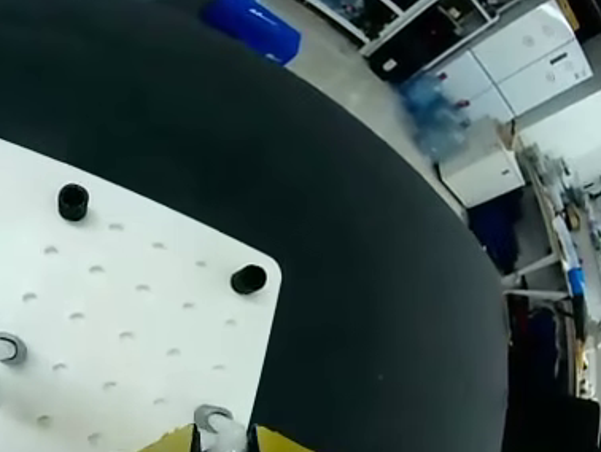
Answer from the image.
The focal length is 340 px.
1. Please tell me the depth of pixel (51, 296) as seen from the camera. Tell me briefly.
Somewhere near 9.4cm.
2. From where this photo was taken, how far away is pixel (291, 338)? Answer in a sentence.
The depth is 16.0cm.
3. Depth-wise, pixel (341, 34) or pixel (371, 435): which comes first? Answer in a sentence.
Pixel (371, 435) is the nearer one.
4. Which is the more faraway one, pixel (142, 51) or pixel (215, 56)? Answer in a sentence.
Pixel (215, 56) is deeper.
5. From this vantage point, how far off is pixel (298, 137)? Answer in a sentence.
It's about 23.1cm away.
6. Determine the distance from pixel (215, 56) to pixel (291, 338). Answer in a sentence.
It comes to 19.9cm.
